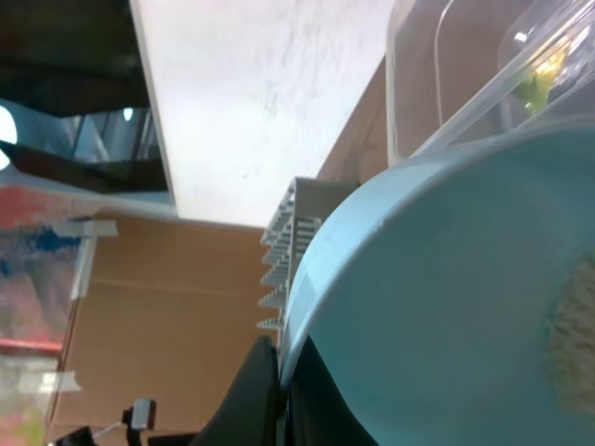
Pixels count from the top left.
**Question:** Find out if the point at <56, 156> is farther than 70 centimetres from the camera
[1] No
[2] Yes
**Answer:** [2]

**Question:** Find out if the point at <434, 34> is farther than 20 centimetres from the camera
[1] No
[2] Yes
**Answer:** [2]

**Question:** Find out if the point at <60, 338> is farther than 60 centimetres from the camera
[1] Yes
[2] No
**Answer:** [1]

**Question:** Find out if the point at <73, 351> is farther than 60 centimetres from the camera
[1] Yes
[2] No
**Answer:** [1]

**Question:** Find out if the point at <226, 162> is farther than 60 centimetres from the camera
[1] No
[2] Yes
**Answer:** [2]

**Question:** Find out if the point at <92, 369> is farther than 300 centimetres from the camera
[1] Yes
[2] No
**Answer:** [2]

